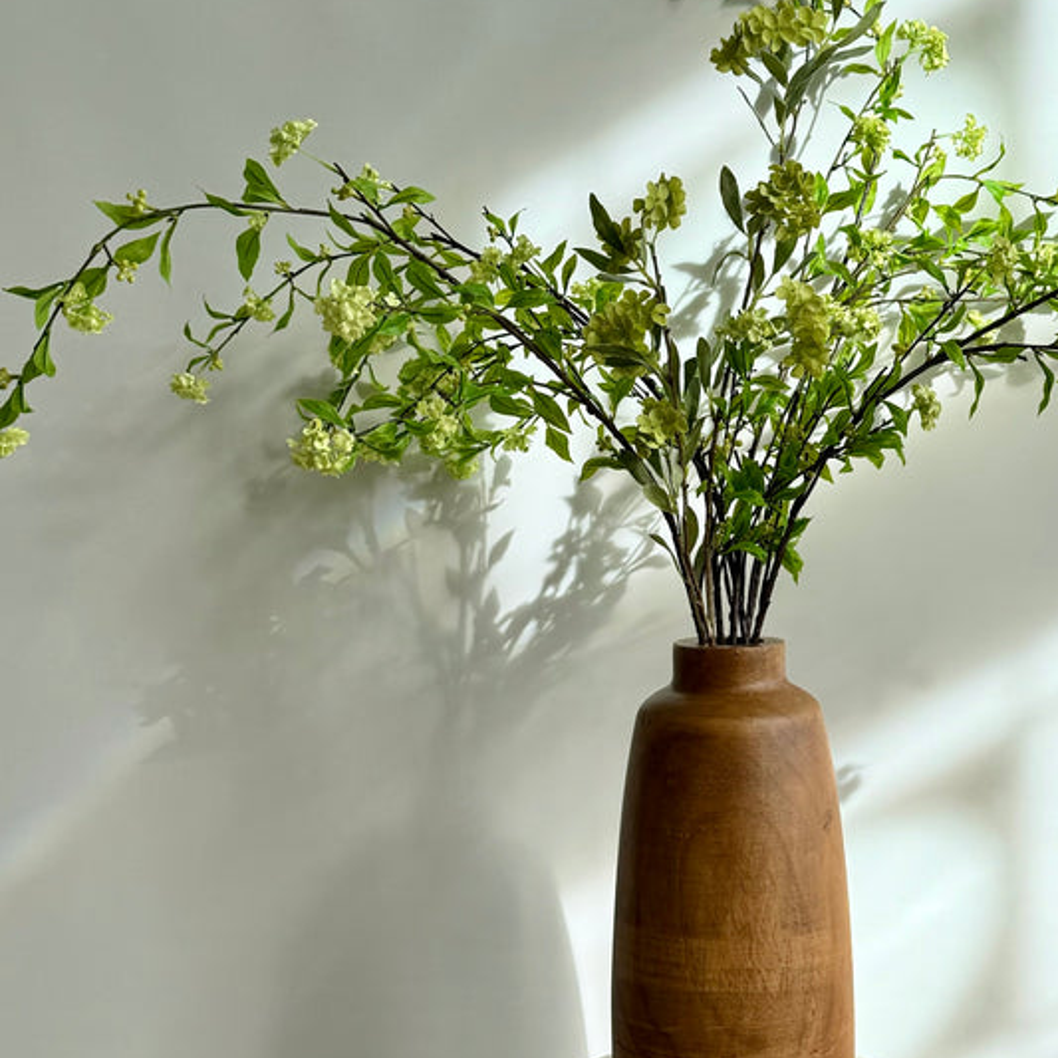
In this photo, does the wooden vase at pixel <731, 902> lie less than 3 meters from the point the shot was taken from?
yes
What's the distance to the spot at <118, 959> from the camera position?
1.70 meters
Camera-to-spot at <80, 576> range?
1.70 meters
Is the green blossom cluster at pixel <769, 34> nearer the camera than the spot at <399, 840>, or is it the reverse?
the green blossom cluster at pixel <769, 34>
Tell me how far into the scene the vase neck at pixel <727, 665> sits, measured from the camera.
1.49 meters
